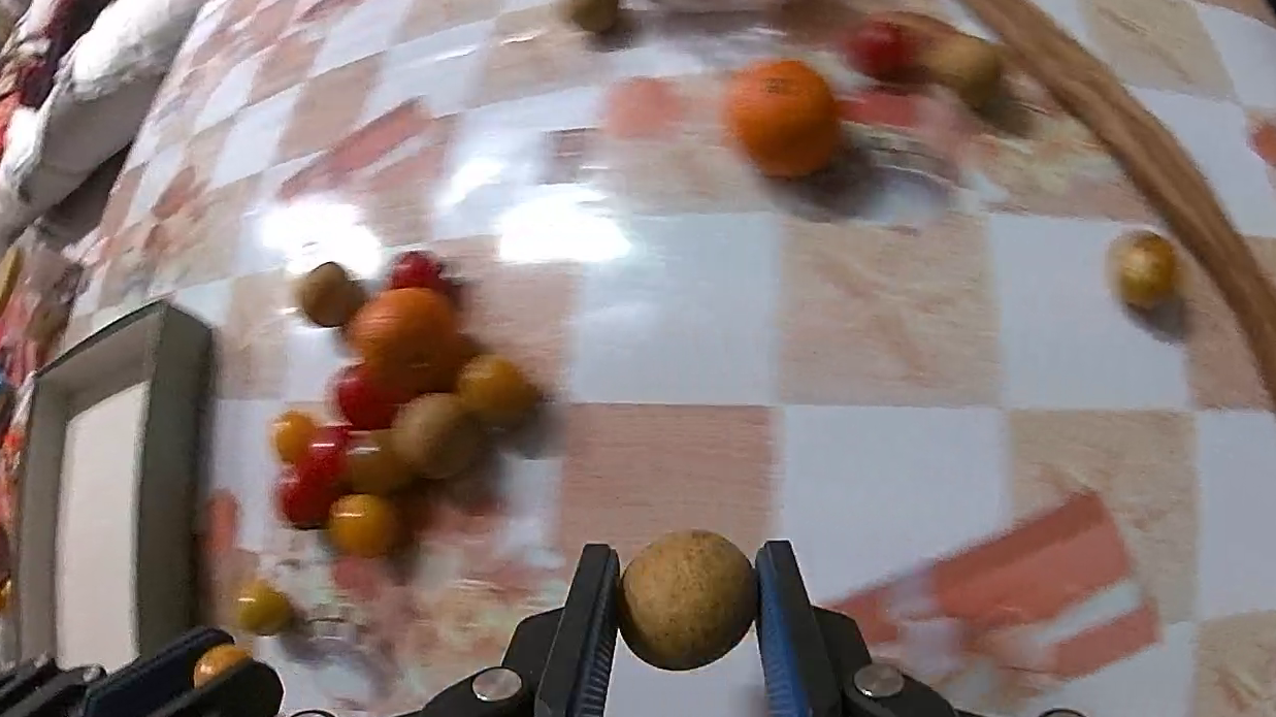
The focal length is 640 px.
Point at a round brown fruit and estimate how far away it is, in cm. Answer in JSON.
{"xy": [689, 587], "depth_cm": 10.7}
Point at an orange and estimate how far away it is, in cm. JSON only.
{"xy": [781, 107], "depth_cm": 17.0}
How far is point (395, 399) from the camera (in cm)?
19.0
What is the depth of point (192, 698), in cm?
10.9
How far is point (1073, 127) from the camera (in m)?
0.177
